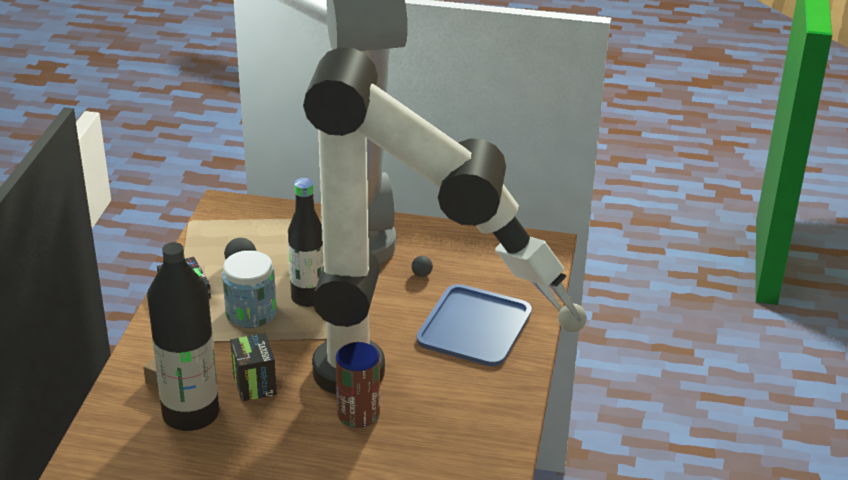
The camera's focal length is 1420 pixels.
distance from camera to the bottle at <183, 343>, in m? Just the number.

2.05

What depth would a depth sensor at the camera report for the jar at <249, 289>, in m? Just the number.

2.30

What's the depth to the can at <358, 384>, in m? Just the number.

2.11

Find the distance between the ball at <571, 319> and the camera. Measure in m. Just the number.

2.12

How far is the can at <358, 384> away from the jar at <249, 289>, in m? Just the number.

0.30

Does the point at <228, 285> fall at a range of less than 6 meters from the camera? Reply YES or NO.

YES.

